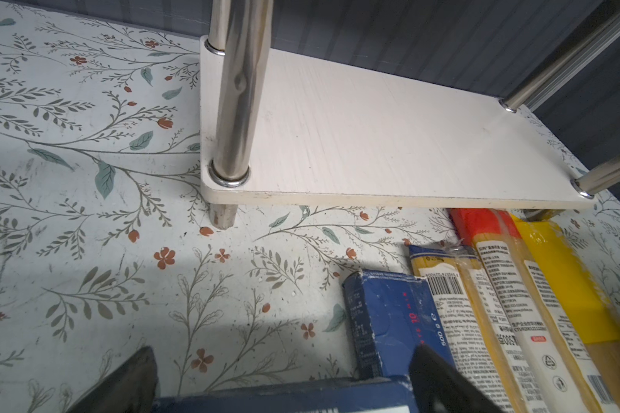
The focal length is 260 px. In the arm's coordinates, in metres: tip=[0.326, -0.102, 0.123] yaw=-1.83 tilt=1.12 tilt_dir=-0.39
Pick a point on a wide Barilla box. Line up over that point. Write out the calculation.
Wide Barilla box: pixel (330, 410)
Where the gripper would land: (239, 389)
Offset right in the picture ≈ 0.033 m
Offset up in the picture ≈ -0.013 m
Picture right, in the arm's axes = (cos(yaw), sin(yaw)) = (cos(-1.83), sin(-1.83)) = (-0.256, -0.967)
Picture up, in the arm's axes = (-sin(yaw), cos(yaw)) = (0.967, -0.256)
Move = offset right × picture right + offset up × picture up = 0.033 × (-0.256, -0.967) + (-0.013) × (0.967, -0.256) = (-0.021, -0.029) m
Target = tip + move = (0.326, -0.102) + (-0.021, -0.029) = (0.305, -0.131) m
Length of the move = √((-0.021)² + (-0.029)²) = 0.036 m
Lined up to begin with (within 0.02 m)? 0.036 ≥ 0.02, so no
